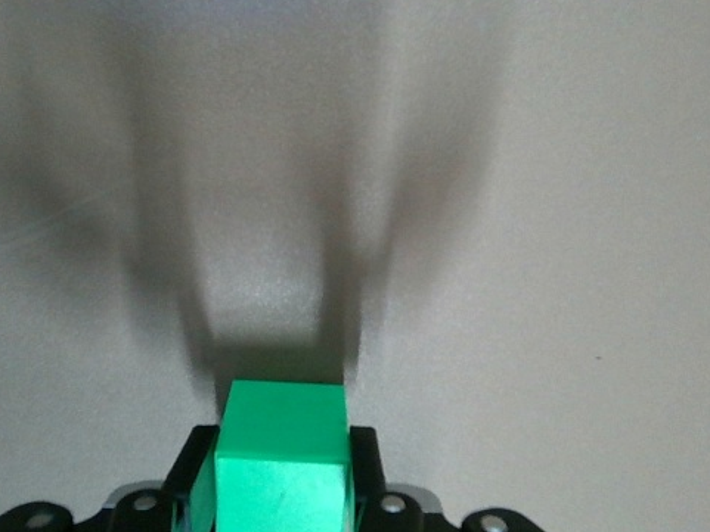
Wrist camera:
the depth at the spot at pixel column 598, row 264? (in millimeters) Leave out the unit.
171
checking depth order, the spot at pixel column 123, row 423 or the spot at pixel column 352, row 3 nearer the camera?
spot at pixel column 352, row 3
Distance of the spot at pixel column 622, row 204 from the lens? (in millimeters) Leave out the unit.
164
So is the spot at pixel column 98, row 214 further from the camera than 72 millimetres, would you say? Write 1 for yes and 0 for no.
1
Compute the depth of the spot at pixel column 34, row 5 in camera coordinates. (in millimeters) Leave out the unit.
127
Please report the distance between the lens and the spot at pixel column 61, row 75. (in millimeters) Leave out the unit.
134
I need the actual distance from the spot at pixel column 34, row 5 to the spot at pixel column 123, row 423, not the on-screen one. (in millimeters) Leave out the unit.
121
